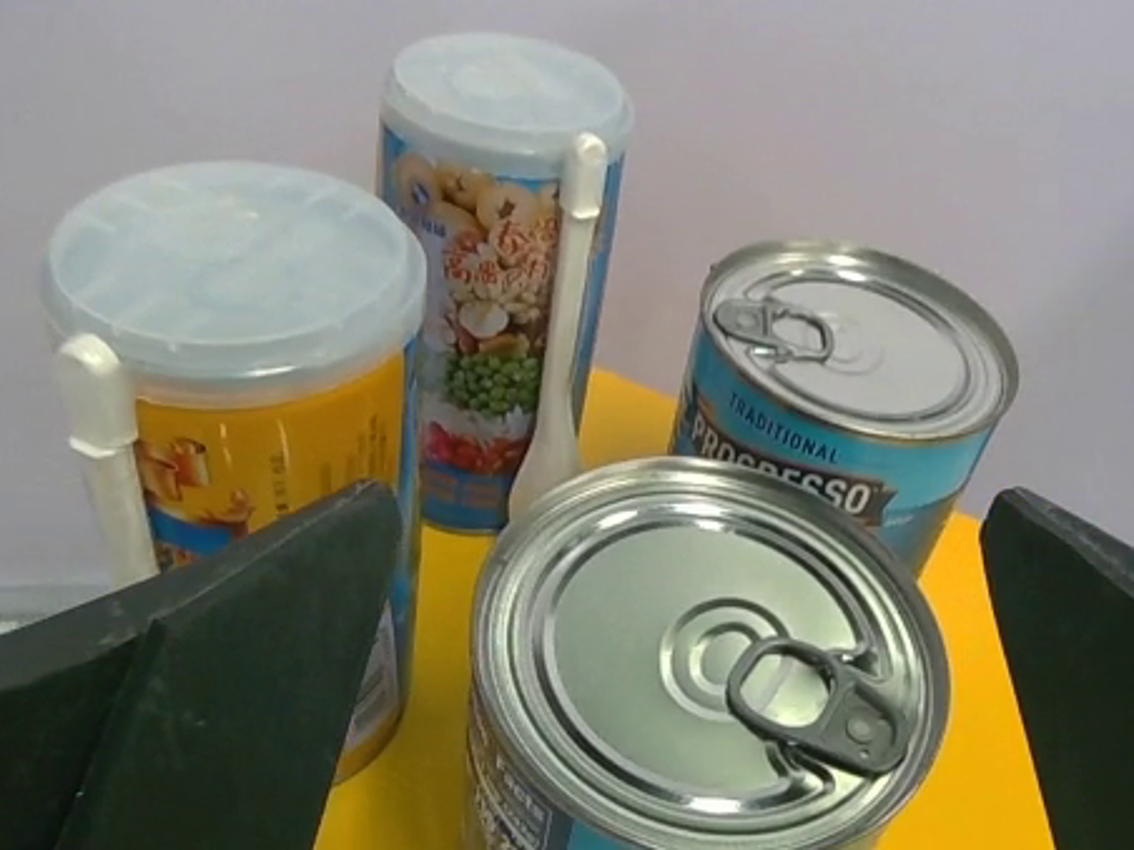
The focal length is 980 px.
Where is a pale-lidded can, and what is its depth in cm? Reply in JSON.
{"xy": [482, 111], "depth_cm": 24.0}
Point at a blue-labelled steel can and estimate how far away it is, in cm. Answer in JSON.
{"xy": [711, 698], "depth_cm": 16.4}
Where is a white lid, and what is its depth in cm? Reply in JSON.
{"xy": [227, 274], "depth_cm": 17.0}
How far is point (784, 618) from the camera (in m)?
0.179
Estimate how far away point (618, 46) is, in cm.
49.3
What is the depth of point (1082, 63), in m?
0.545
